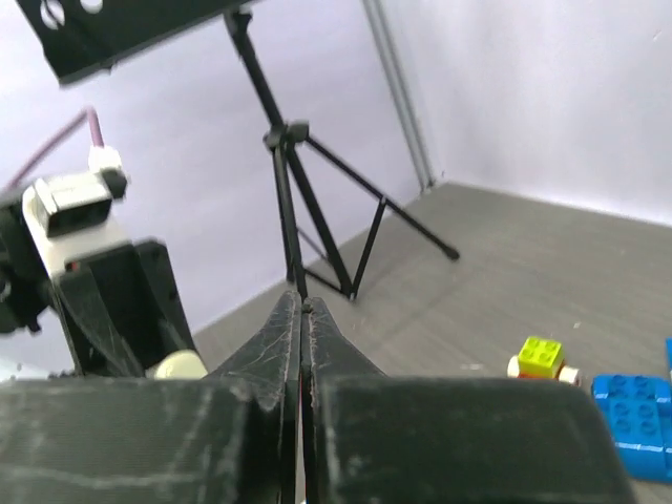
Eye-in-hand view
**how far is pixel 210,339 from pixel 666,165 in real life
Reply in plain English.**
Close to 0.71 metres.

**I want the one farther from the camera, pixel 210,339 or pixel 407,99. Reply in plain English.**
Pixel 407,99.

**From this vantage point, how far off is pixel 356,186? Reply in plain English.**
The camera is 0.97 metres from pixel 356,186.

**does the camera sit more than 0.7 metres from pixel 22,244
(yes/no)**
no

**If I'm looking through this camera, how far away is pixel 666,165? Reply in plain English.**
0.59 metres, roughly.

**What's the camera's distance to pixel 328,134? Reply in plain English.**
Depth: 0.91 metres.

